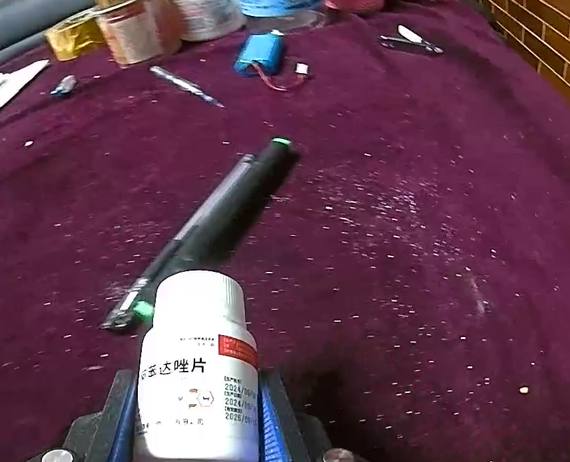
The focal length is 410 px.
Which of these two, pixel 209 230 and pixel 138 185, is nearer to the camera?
pixel 209 230

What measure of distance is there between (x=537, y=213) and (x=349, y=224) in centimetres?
12.1

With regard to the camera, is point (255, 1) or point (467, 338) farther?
point (255, 1)

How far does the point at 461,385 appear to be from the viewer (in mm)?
158

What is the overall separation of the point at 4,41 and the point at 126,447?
171.8cm

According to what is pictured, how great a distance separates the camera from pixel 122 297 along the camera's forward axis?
0.689ft

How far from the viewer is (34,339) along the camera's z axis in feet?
0.644

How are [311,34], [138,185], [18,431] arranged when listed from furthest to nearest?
1. [311,34]
2. [138,185]
3. [18,431]

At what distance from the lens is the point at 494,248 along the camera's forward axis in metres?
0.204

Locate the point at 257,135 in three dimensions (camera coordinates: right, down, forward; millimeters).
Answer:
(-18, -70, 292)

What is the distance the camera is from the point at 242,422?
94 mm

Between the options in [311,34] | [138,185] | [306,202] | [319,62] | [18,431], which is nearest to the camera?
[18,431]

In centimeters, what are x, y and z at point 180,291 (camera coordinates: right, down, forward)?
(-3.0, 1.8, 11.6)

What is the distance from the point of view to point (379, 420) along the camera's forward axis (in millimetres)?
153

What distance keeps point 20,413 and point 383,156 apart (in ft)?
0.865

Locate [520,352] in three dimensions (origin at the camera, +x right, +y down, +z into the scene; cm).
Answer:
(11.4, 5.1, 16.4)

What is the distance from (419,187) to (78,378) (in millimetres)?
220

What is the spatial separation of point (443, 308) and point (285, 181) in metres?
0.123

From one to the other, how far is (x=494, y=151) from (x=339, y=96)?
0.419ft

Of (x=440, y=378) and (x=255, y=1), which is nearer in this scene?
(x=440, y=378)

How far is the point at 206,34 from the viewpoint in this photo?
0.431 metres

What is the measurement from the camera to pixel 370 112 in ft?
0.972

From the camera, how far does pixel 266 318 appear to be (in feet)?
0.631
